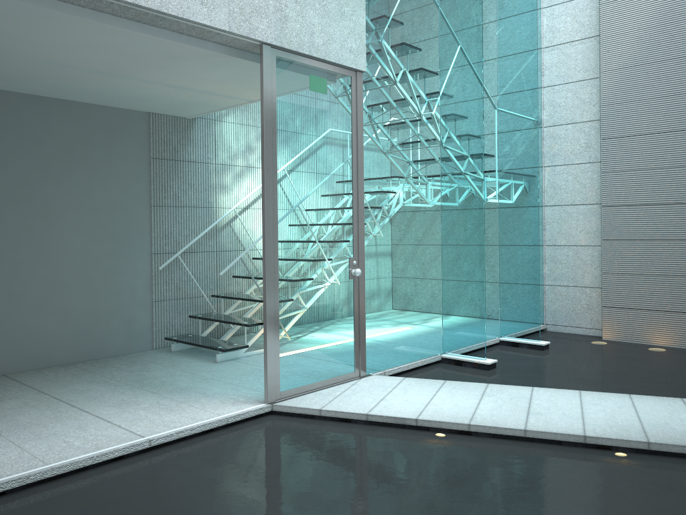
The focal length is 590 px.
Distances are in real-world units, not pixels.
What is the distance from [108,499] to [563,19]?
5.74 meters

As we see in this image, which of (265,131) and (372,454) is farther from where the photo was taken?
(265,131)

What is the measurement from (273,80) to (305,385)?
71.7 inches

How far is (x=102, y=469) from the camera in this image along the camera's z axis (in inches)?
103

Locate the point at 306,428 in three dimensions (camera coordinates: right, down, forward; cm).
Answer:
(-19, 101, 314)

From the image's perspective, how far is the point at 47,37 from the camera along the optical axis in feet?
10.1

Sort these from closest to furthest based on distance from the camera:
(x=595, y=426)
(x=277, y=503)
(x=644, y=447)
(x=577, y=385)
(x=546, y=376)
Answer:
(x=277, y=503) → (x=644, y=447) → (x=595, y=426) → (x=577, y=385) → (x=546, y=376)

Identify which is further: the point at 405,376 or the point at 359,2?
the point at 405,376

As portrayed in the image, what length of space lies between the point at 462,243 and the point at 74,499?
10.3ft

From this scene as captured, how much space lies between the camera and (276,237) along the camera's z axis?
3429mm

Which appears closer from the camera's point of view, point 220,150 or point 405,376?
point 405,376

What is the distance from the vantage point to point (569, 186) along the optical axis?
5900 mm

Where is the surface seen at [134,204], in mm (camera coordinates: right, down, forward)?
(-1724, -270, 4906)

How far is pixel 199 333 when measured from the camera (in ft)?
17.5

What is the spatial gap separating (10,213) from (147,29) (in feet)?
6.58

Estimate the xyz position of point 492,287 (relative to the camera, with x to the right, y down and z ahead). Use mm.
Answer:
(1336, 450, 5300)

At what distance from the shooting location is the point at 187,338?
16.1 feet

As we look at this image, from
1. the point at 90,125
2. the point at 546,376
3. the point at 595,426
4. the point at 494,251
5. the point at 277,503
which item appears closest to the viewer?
the point at 277,503

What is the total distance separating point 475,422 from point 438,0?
128 inches

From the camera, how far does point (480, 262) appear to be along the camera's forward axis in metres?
4.46

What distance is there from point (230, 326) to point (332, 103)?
2670 mm

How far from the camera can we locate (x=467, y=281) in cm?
454

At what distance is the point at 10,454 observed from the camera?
2.65 m
